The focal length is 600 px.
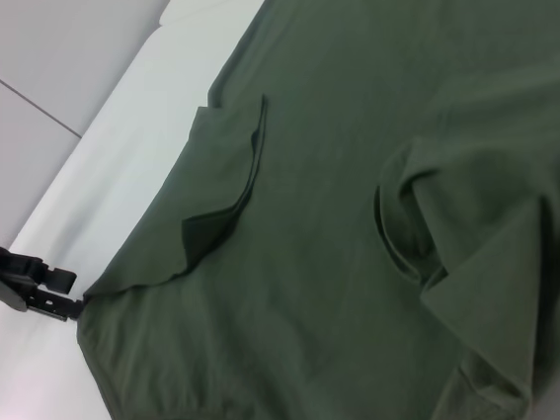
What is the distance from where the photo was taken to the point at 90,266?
63.9 cm

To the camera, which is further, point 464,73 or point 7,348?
point 7,348

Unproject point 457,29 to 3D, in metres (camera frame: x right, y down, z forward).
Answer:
(0.121, -0.123, 0.410)

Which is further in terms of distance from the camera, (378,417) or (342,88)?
(342,88)

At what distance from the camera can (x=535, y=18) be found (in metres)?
0.361

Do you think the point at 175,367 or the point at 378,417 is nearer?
the point at 378,417

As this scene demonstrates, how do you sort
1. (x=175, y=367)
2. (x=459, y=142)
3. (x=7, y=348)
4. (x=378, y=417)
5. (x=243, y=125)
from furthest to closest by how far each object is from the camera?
(x=7, y=348) → (x=243, y=125) → (x=175, y=367) → (x=459, y=142) → (x=378, y=417)

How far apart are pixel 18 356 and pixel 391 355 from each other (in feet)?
1.574

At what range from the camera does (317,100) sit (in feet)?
1.615

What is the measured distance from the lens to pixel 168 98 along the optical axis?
0.747 metres

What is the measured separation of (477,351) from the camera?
26.5 cm

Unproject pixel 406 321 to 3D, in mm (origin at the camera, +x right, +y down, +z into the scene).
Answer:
(65, 57, 309)

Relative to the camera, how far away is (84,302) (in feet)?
1.903

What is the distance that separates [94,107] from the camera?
3.022 ft

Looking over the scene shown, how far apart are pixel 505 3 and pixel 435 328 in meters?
0.224

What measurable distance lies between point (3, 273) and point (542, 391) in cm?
49.1

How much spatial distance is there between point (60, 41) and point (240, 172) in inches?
20.61

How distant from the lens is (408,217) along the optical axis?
0.342m

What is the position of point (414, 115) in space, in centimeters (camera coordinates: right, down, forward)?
(8.8, -6.2, 39.1)

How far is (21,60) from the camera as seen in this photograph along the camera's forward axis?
0.856 m

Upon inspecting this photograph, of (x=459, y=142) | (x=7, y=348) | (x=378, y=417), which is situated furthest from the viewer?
(x=7, y=348)

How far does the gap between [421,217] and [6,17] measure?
735 mm

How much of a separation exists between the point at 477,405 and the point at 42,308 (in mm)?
456
